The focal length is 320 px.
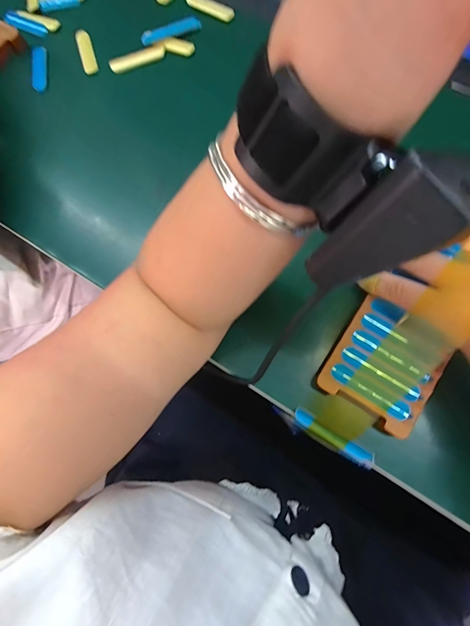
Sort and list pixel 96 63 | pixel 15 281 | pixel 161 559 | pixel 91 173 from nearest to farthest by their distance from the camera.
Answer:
pixel 161 559 < pixel 96 63 < pixel 91 173 < pixel 15 281

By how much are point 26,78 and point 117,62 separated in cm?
10.3

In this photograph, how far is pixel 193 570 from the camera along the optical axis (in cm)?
17.5

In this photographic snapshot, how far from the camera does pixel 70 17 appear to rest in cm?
37.7

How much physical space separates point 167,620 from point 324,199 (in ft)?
0.68

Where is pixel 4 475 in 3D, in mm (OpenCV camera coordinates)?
(-107, 75, 148)

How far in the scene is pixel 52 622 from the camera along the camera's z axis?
4.86 inches

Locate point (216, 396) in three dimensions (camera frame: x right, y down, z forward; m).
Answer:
(-0.024, 0.108, 0.417)

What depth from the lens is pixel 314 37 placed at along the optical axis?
0.10 metres

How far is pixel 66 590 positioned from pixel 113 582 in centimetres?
2.2

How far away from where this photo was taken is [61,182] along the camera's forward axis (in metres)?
0.41

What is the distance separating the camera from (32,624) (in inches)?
4.77

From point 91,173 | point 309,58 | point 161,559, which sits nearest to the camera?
point 309,58

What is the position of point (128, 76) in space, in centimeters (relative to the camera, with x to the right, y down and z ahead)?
(-12.2, -27.2, 37.0)

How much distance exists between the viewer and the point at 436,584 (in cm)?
40.4

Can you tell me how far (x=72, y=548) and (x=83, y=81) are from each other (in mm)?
436

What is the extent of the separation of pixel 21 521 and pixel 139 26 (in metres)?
0.48

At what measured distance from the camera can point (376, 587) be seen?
384mm

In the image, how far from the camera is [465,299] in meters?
0.21

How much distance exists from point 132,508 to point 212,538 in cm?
5.4

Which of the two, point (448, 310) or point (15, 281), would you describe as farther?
point (15, 281)

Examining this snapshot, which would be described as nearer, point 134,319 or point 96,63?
point 134,319

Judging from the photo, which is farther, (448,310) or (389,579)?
(389,579)
